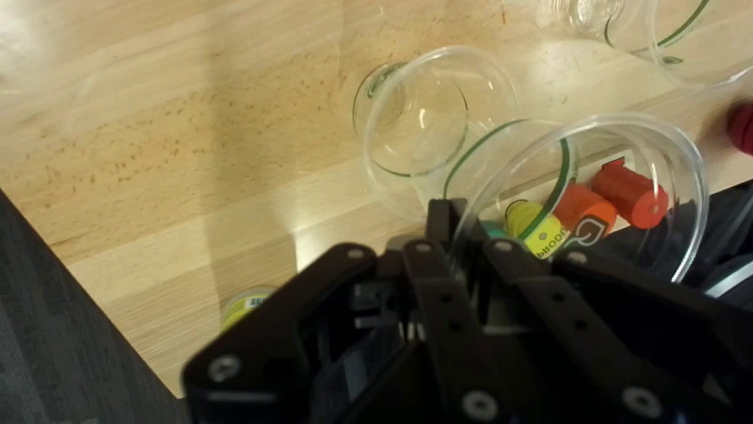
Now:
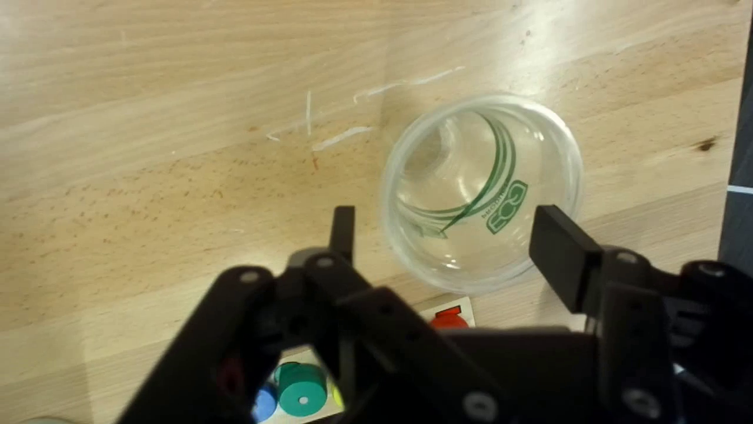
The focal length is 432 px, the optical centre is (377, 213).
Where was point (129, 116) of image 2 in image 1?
out of view
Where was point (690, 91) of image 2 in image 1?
out of view
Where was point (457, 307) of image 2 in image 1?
[622, 158]
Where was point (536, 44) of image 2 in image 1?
out of view
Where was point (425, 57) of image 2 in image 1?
out of view
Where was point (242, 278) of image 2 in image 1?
on the gripper
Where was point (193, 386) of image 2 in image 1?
on the gripper
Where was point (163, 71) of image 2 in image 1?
out of view
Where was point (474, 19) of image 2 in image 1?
out of view
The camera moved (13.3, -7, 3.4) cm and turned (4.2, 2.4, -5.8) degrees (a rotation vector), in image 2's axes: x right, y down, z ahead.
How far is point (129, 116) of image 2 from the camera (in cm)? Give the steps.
Match in image 1: out of view, so can't triangulate
Depth ≈ 25.9 cm
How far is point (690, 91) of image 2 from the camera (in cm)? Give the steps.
Match in image 1: out of view, so can't triangulate
Depth ≈ 31.4 cm
